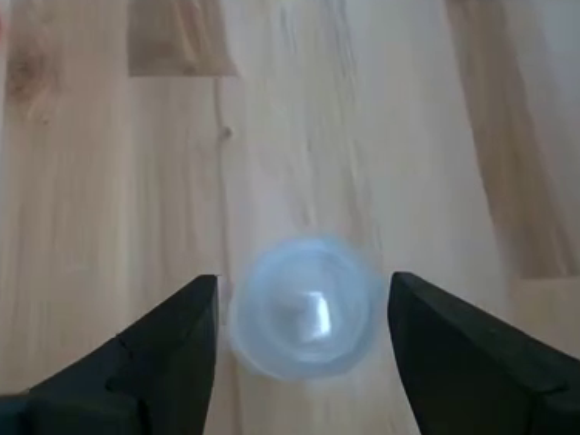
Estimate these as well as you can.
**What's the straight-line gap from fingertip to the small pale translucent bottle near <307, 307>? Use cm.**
I estimate 0.7 cm.

